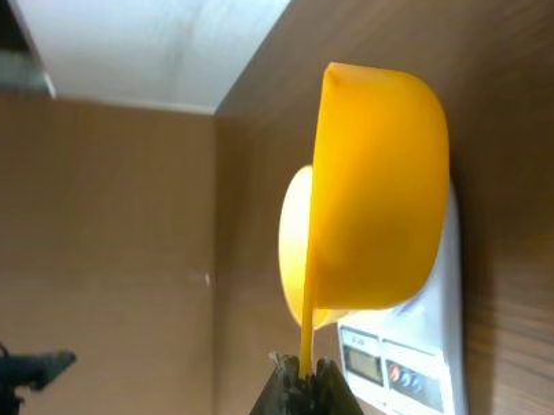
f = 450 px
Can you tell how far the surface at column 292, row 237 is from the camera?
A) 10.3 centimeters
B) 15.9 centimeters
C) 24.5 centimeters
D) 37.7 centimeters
D)
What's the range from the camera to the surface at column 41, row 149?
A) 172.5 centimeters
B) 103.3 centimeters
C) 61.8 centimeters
B)
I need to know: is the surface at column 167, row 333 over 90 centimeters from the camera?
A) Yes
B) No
A)
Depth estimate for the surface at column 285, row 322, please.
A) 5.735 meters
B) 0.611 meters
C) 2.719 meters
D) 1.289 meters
B)
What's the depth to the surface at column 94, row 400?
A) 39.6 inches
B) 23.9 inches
A)
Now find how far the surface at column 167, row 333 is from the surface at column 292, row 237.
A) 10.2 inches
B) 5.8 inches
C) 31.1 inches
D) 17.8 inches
C)
